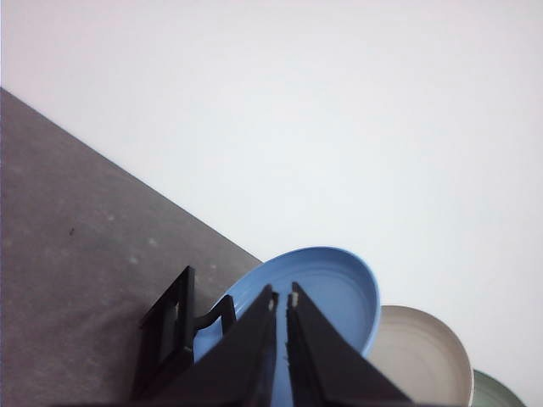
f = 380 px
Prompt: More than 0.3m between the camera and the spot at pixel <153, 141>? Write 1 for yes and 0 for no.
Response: 1

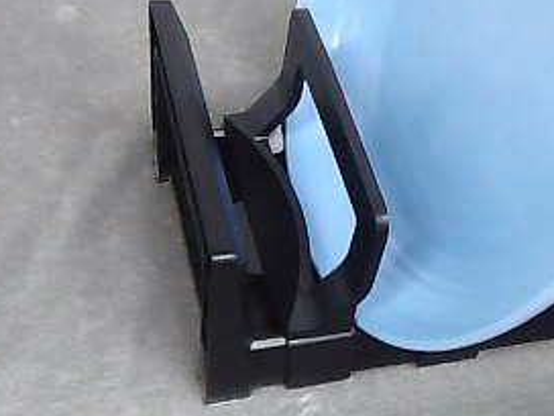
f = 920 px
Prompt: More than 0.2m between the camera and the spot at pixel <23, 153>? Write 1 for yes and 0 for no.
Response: 1

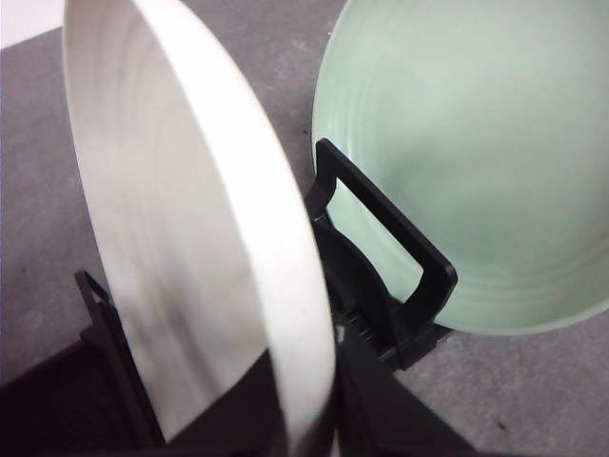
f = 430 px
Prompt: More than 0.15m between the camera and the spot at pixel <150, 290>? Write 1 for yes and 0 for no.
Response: 1

